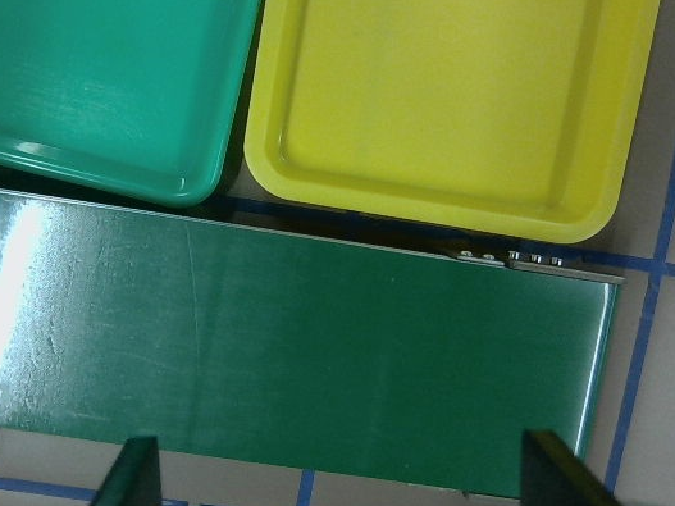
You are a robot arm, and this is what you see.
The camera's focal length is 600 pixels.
The side offset from the fingertips to the green tray seen at <74, 53> works out to 0.167m to the left.
The distance from the camera to the green tray seen at <74, 53> comes out to 0.423m.
